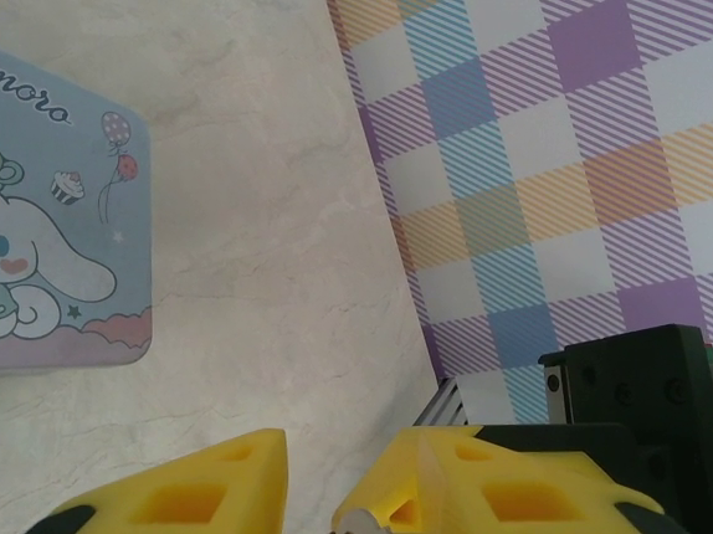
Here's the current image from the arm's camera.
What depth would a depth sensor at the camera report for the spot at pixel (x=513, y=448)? The depth is 11.2cm.
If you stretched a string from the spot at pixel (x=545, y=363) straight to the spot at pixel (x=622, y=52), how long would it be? About 56.3cm apart.
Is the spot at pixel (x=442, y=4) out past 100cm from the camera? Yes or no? no
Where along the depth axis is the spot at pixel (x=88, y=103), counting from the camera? Looks like 22.6cm.
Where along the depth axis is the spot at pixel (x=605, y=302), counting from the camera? Depth: 65.1cm.
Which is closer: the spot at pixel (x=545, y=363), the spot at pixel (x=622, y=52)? The nearer one is the spot at pixel (x=545, y=363).
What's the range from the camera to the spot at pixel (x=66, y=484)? Somewhere near 25.1cm.
